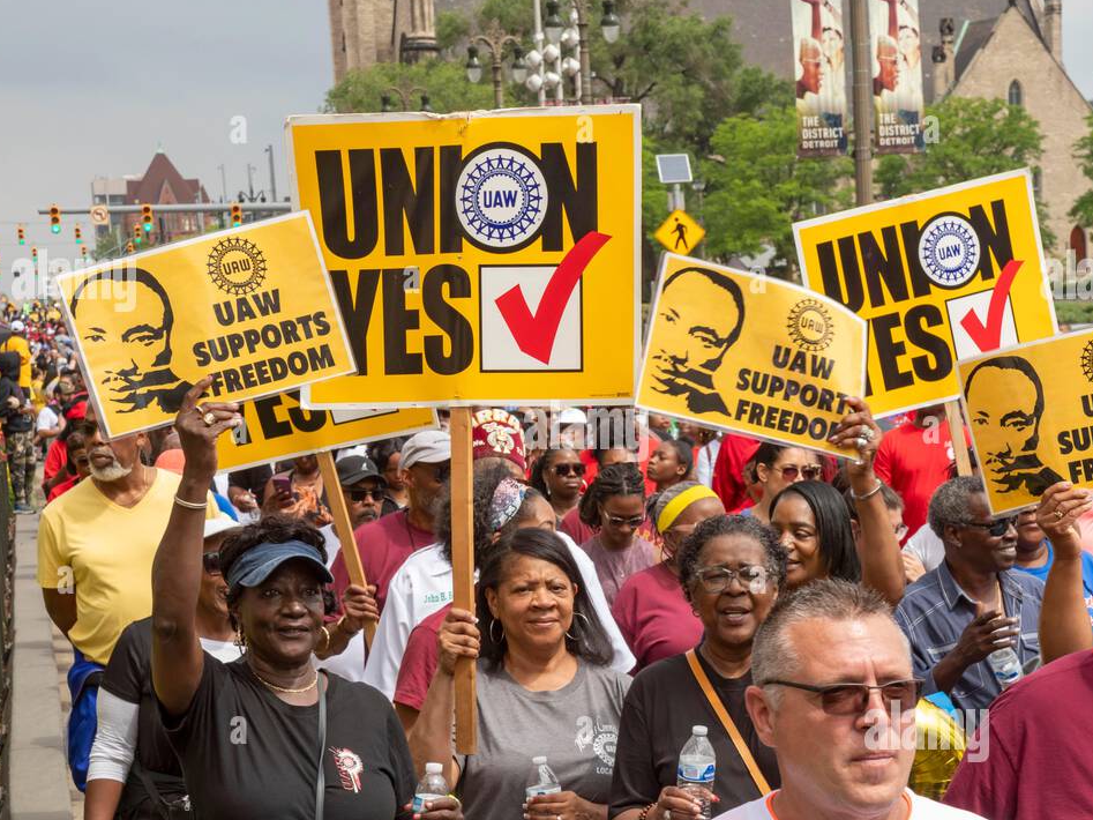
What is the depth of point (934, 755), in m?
4.918
